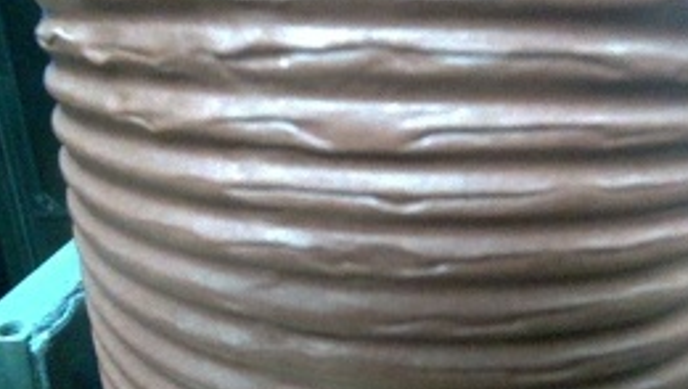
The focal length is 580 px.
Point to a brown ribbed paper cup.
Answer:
[400,215]

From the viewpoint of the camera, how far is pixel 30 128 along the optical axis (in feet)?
3.812

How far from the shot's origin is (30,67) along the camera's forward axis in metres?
1.133

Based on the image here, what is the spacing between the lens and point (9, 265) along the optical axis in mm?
1215

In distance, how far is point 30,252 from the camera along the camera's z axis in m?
1.183
